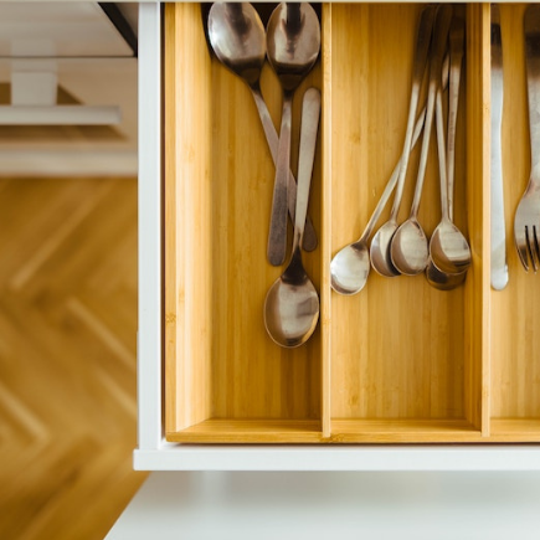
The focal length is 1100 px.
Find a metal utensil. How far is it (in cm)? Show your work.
Location: (495, 162)
Opposite edges: (495, 5), (498, 288)
Span in pixels = sqrt((498 - 495)**2 + (288 - 5)**2) = 283 px
Physical span ~ 21.5 cm
Distance = focal length * physical span / span in pixels = 1100 * 21.5 / 283 = 83.6 cm
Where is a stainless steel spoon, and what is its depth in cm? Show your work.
Location: (451, 150)
Opposite edges: (443, 289), (456, 16)
Span in pixels = sqrt((456 - 443)**2 + (289 - 16)**2) = 273 px
Physical span ~ 20.9 cm
Distance = focal length * physical span / span in pixels = 1100 * 20.9 / 273 = 84.2 cm
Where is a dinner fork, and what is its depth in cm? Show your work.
Location: (536, 149)
Opposite edges: (534, 268), (536, 5)
Span in pixels = sqrt((536 - 534)**2 + (268 - 5)**2) = 263 px
Physical span ~ 20.0 cm
Distance = focal length * physical span / span in pixels = 1100 * 20.0 / 263 = 83.7 cm
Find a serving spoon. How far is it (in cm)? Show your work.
Location: (294, 279)
Opposite edges: (287, 346), (312, 88)
Span in pixels = sqrt((312 - 287)**2 + (346 - 88)**2) = 259 px
Physical span ~ 19.7 cm
Distance = focal length * physical span / span in pixels = 1100 * 19.7 / 259 = 83.7 cm
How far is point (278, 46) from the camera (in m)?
0.83
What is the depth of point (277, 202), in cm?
83.3
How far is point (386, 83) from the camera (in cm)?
85.7
